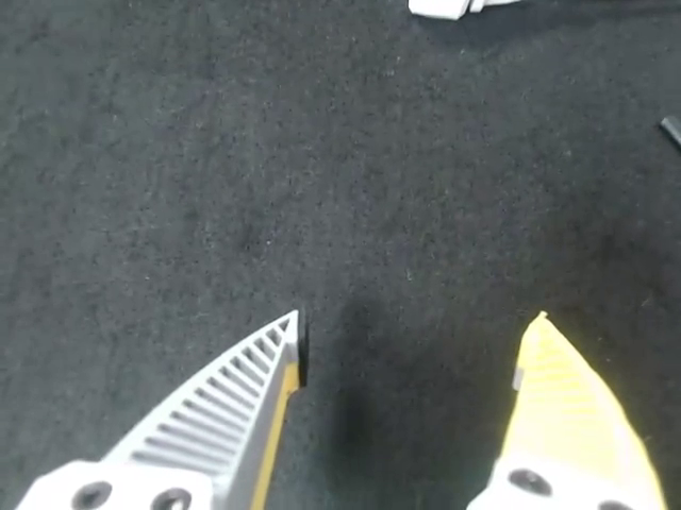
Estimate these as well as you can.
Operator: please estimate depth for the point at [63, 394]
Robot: 14.8 centimetres
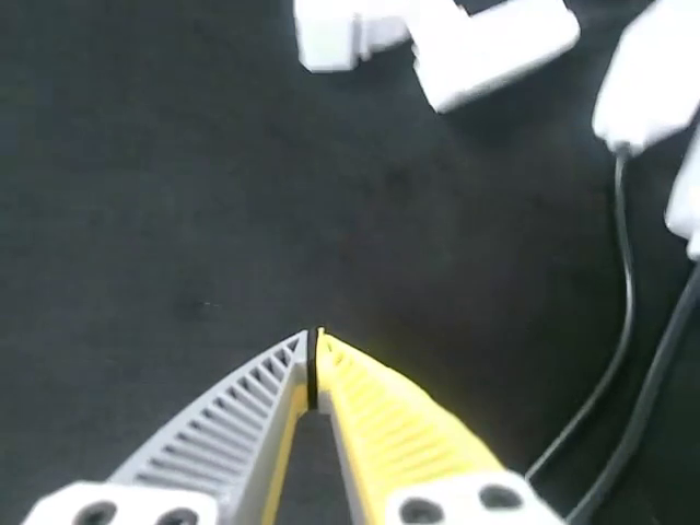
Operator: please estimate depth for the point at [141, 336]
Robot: 17.1 centimetres
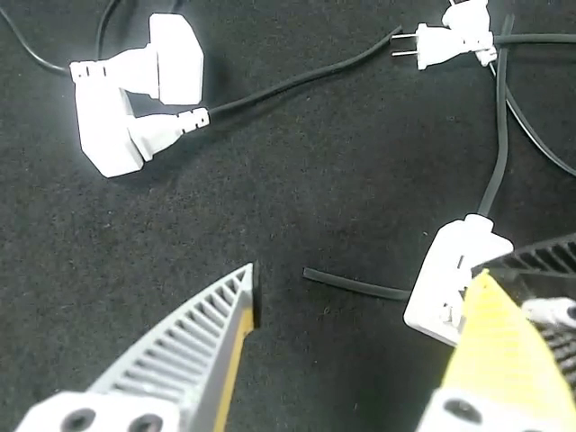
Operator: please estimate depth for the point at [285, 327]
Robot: 18.3 centimetres
